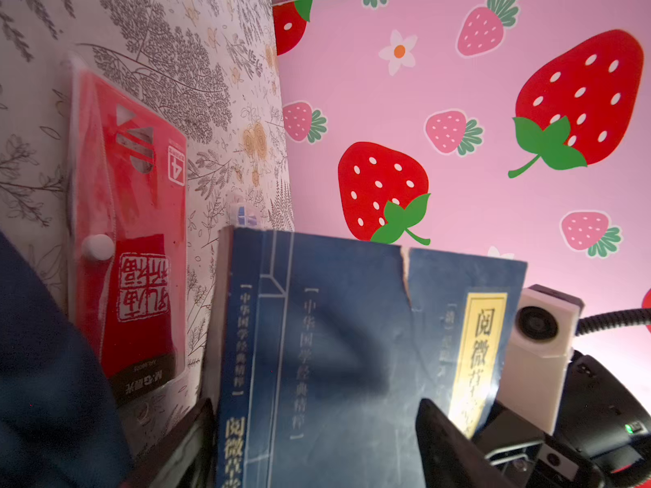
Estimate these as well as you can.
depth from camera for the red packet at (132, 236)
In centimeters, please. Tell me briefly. The depth of the red packet at (132, 236) is 15.4 cm.
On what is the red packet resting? On the plant-patterned surface
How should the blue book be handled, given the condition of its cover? It should be gripped gently and kept clear of the tear at the cover's edge so that the damage does not spread.
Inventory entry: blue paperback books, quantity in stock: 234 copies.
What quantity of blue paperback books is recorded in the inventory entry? The inventory entry records 234 copies.
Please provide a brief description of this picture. A blue book with Chinese lettering is positioned between dark gripper fingers, with a red packet beside it, a plant-patterned surface, and a pink backdrop decorated with strawberries.
